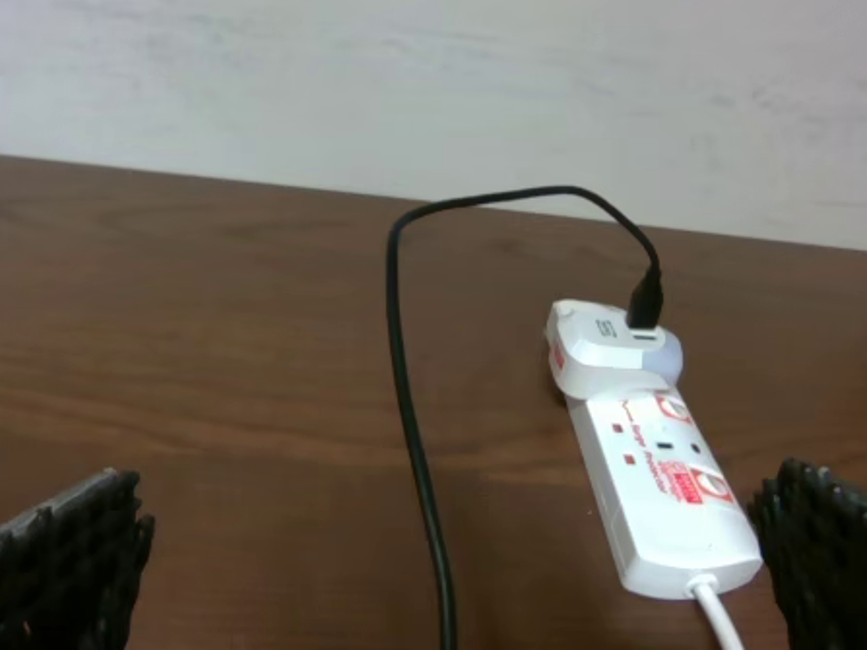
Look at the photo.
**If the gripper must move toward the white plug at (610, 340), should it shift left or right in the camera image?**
Right.

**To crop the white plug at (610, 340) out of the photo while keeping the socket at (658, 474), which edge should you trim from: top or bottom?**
Top.

